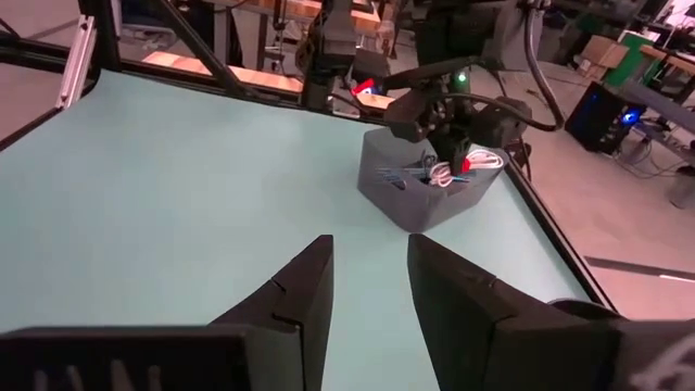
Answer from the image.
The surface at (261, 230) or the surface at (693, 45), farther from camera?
The surface at (693, 45).
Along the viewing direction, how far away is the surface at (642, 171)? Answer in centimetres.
281.6cm.
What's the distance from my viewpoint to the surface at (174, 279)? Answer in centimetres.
33.1cm.
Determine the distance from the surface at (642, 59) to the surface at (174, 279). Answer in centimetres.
410.8cm.
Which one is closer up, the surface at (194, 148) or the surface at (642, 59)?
The surface at (194, 148).
